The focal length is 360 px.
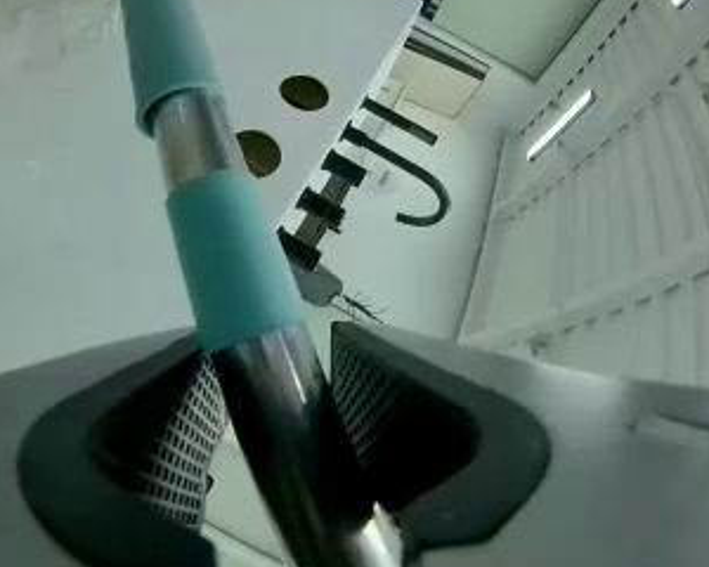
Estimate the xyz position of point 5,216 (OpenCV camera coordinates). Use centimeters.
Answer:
(-51.1, -5.9, 37.8)

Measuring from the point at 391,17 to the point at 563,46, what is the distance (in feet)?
16.952

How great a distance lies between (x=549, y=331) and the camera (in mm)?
3131

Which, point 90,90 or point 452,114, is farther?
point 452,114

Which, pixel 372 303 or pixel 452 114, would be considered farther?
pixel 452 114

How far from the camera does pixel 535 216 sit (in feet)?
13.614

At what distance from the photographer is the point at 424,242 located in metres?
4.515

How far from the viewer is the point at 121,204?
458 mm

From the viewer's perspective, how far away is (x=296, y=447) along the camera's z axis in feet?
0.311

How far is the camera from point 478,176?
5.111 meters

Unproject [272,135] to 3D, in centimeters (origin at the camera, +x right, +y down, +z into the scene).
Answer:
(-14.3, -26.0, 58.8)

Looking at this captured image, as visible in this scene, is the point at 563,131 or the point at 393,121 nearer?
the point at 393,121

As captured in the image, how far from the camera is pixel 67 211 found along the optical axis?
42.2 centimetres

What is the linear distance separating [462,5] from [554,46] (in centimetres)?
151.0

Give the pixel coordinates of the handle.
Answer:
[263,369]

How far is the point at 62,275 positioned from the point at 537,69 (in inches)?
246.32

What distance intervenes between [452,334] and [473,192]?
200.8 centimetres

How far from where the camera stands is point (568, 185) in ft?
12.351

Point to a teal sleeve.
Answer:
(228, 253)
